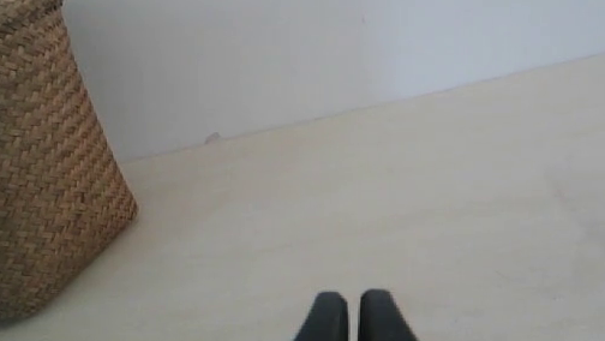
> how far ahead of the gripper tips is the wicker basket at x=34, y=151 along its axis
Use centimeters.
35.0
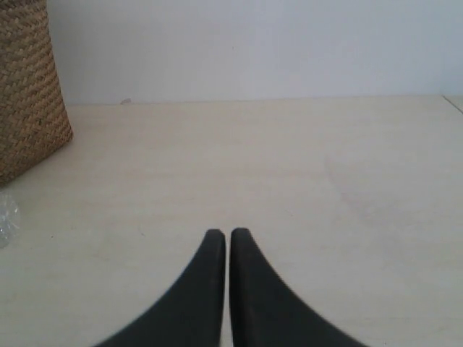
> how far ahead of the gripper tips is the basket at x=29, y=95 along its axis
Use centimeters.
37.0
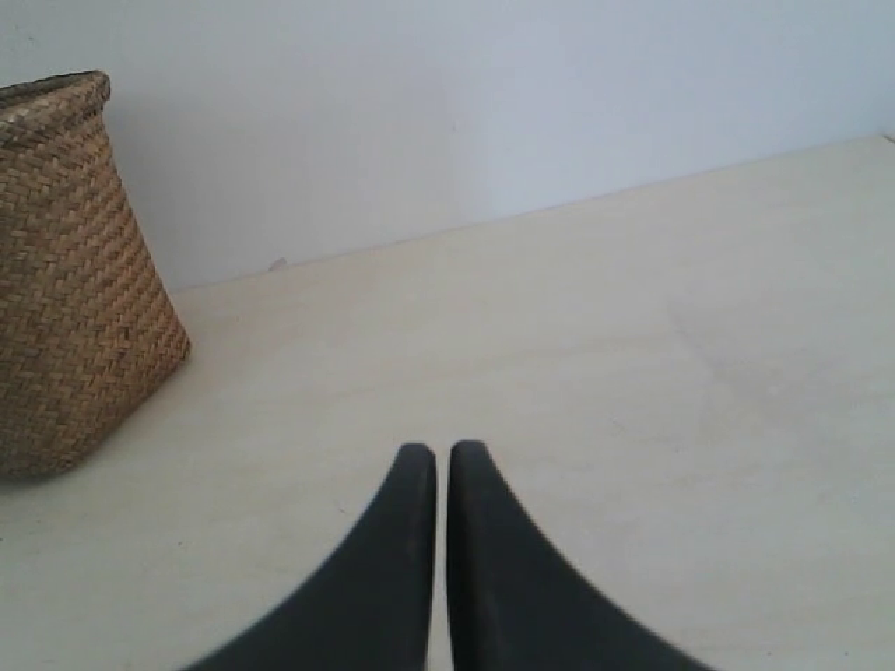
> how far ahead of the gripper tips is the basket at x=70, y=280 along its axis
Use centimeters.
35.0
